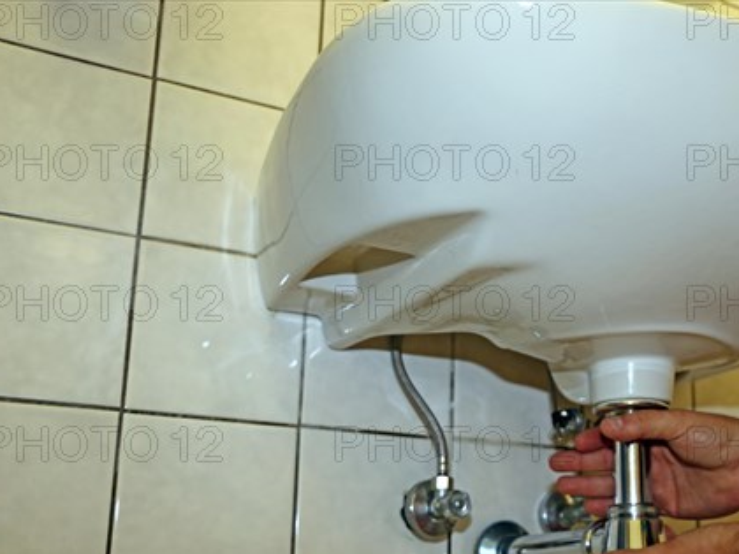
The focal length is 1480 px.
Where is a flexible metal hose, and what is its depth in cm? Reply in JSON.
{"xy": [421, 408], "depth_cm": 130.3}
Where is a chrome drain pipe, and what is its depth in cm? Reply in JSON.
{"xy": [590, 542], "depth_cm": 121.6}
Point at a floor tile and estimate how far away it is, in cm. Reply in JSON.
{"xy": [203, 509], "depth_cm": 122.3}
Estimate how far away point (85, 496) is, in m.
1.182
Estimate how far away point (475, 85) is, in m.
1.006
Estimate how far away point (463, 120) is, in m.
1.014
